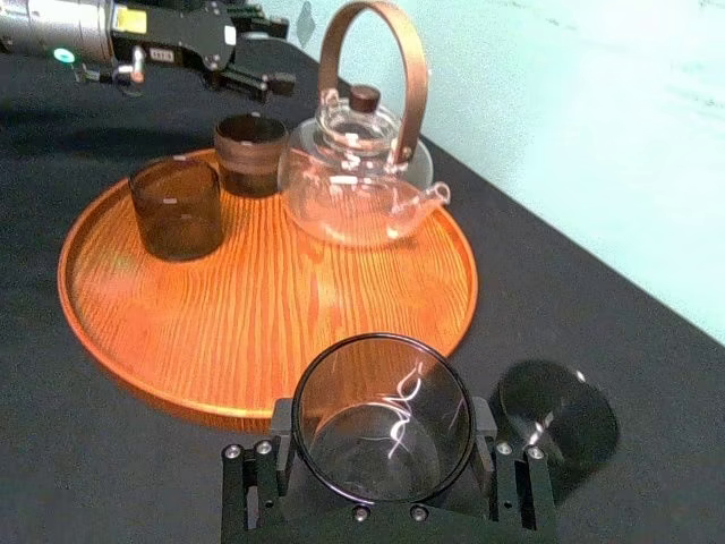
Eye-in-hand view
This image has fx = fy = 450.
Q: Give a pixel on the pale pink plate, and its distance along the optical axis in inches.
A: Not in the image
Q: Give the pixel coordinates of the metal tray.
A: No metal tray visible
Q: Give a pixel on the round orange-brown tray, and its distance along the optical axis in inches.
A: (266, 306), 13in
